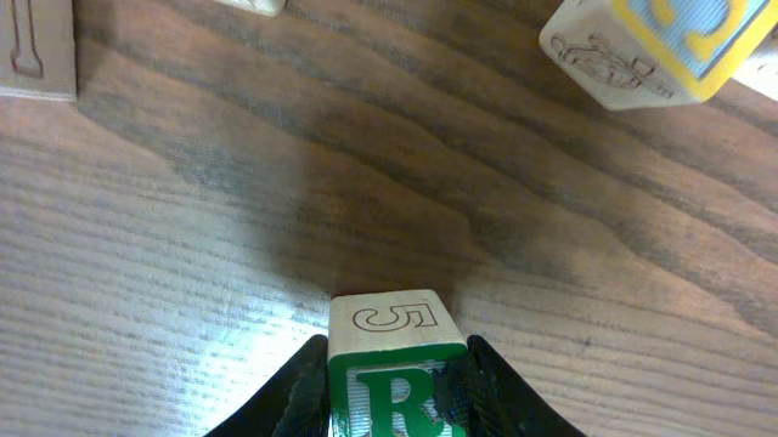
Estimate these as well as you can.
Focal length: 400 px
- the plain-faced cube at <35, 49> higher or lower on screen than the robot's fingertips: higher
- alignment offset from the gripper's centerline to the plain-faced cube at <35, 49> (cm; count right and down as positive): (-7.1, -6.8)
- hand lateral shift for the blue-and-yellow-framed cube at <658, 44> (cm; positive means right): 5.2
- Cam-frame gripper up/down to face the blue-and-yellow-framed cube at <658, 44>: up
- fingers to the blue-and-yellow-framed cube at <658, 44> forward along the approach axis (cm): 1.1
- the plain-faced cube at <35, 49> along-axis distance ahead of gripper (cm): 1.6
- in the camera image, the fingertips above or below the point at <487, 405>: above
